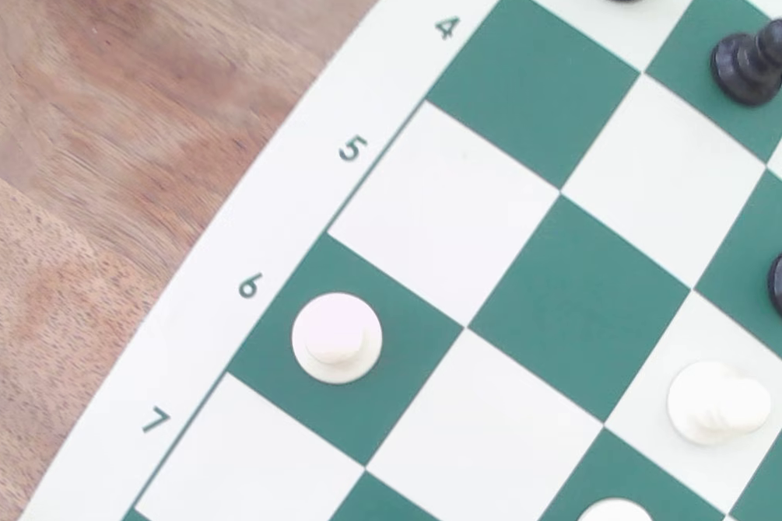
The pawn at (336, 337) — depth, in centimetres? 19.9 centimetres
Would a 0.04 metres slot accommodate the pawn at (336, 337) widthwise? yep
